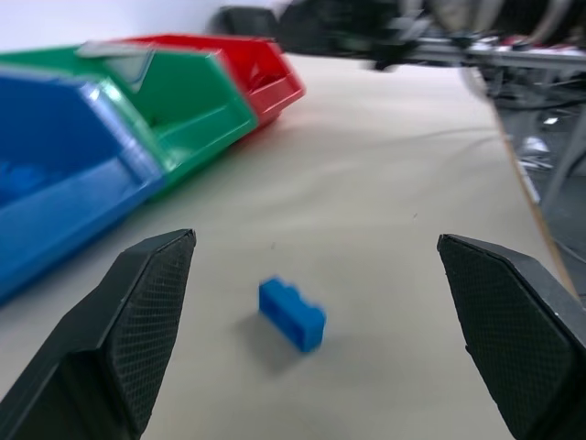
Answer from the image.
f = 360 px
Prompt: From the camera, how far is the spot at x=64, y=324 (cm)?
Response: About 6.0 centimeters.

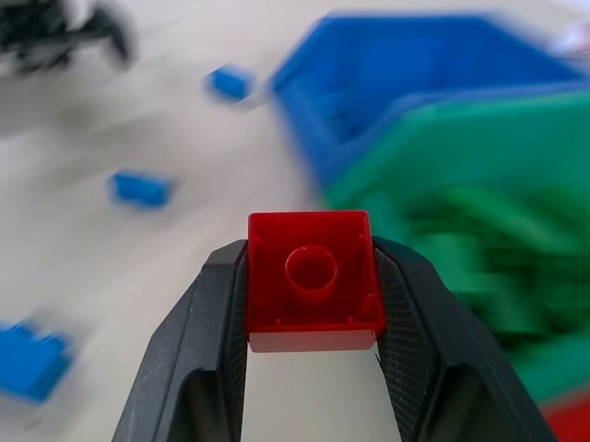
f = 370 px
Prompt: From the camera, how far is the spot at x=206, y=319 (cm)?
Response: About 6.4 centimeters.

